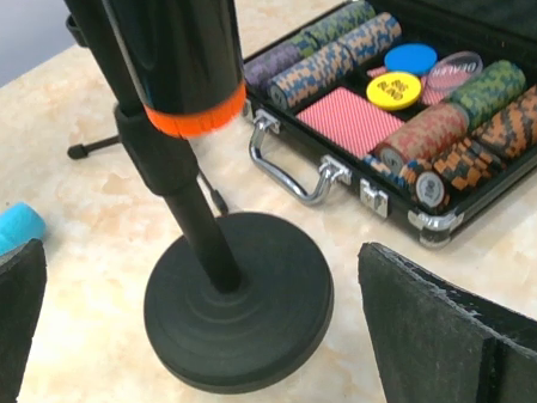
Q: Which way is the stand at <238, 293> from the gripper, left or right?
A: In the photo, the stand at <238, 293> is found to the right of the gripper.
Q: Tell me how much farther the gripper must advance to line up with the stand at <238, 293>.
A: Counting only the direction the gripper points, the stand at <238, 293> is ahead of the jaw tips by 0.071m.
